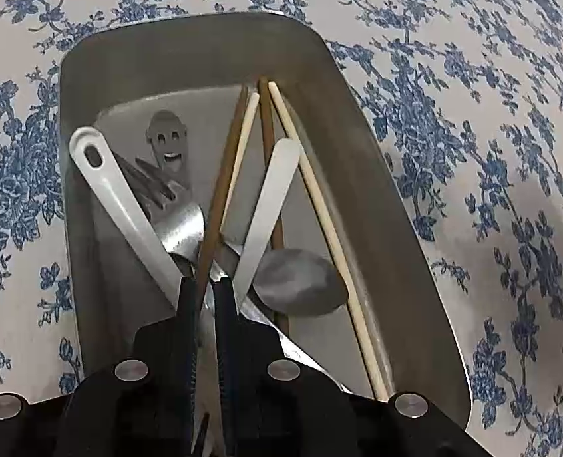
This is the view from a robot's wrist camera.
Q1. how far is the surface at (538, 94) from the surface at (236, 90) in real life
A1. 27.2 cm

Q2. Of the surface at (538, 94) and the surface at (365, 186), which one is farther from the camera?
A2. the surface at (538, 94)

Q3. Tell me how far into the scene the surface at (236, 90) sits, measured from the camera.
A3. 22.0 cm

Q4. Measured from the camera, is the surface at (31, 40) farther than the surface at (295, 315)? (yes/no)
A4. yes

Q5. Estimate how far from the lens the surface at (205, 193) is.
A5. 19.4 cm

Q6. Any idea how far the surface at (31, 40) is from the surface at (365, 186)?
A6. 22.8 cm

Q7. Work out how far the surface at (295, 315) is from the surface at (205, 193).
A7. 7.2 cm

